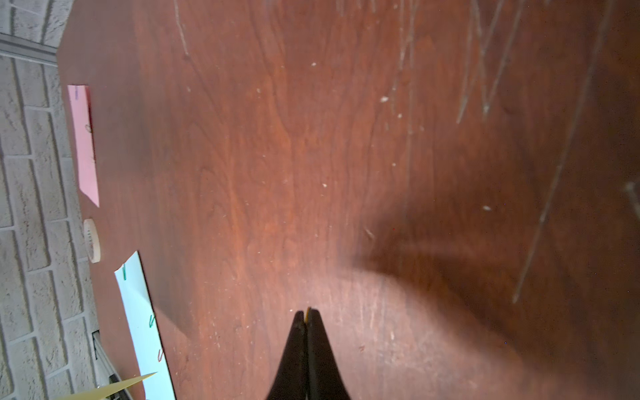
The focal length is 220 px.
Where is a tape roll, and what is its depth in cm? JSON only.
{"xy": [92, 243], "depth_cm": 50.4}
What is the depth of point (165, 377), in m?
0.304
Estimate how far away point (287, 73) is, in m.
0.125
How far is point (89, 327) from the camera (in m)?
0.640
